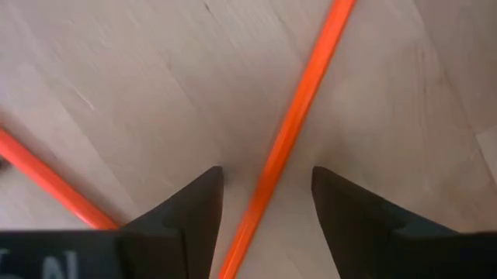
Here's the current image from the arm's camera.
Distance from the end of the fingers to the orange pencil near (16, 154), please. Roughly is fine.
approx 11 cm

